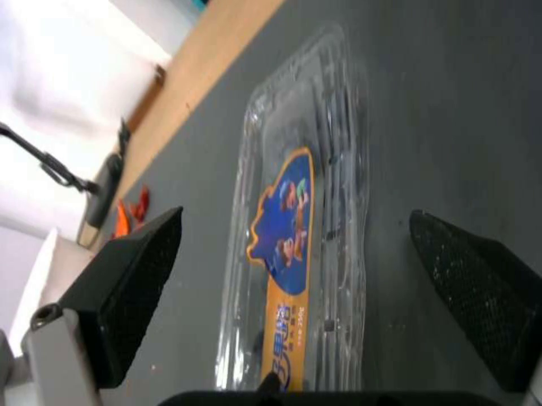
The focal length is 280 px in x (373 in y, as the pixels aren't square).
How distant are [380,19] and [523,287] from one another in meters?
0.184

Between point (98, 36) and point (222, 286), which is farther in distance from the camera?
point (98, 36)

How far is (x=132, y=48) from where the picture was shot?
57.7 centimetres

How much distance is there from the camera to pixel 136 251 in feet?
0.281

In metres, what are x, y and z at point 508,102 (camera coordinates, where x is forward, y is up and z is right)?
(0.134, 0.038, 0.116)

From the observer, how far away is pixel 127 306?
7.7 centimetres

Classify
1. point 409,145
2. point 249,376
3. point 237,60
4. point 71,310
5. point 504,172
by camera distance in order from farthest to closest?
point 237,60
point 249,376
point 409,145
point 504,172
point 71,310

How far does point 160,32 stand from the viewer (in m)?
0.631

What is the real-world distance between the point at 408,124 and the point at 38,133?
3.043 ft

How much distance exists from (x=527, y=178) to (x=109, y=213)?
68.8 cm

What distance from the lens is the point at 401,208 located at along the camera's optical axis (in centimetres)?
15.6

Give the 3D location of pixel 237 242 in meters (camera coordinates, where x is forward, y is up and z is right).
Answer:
(0.254, -0.026, -0.032)

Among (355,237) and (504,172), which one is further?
(355,237)

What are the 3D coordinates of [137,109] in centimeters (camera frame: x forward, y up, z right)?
(65.3, 17.3, -32.5)

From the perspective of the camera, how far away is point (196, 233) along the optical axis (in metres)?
0.314

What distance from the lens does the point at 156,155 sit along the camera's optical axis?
49.9 centimetres

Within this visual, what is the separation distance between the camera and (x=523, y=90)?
131 millimetres

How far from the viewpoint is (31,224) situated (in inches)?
39.63

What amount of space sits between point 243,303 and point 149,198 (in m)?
0.303

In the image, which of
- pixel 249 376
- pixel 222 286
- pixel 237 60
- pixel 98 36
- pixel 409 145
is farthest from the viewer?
pixel 98 36

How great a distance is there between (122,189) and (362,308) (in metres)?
0.599

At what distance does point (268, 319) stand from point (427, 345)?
104 mm

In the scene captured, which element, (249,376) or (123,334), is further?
(249,376)
